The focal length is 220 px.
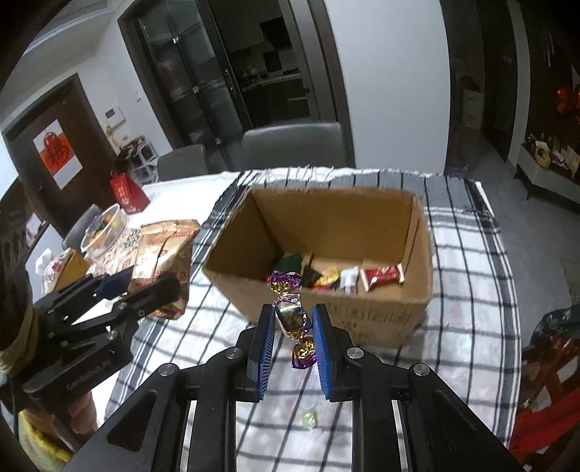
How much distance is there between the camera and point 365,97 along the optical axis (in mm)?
974

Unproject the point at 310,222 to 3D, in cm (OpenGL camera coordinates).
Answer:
(2.5, 4.2, -33.1)

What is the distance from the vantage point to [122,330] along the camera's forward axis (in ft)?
0.30

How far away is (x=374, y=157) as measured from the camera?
1263 millimetres

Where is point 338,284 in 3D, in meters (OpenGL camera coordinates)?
(0.070, -0.053, -0.341)

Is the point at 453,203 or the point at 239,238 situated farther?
the point at 453,203

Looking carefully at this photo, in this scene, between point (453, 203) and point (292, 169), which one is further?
point (292, 169)

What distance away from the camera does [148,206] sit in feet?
2.59

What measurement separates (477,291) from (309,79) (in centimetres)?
153.0

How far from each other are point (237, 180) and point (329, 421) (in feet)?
2.20

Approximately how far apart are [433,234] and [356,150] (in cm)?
109.1

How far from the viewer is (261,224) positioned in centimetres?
35.3

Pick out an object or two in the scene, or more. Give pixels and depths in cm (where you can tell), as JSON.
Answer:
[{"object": "open cardboard box", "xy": [362, 217], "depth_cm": 29.3}, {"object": "glass bowl", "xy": [103, 226]}, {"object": "small pale candy", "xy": [308, 417], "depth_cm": 22.9}, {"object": "red packet", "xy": [382, 276], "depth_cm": 31.3}]

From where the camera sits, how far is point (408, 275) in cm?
27.3

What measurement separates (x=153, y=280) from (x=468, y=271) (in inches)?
17.13

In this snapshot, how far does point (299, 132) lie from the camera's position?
0.62m

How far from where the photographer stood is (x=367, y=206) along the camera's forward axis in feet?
0.90

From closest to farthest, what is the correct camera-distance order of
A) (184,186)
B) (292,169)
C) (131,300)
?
1. (131,300)
2. (292,169)
3. (184,186)
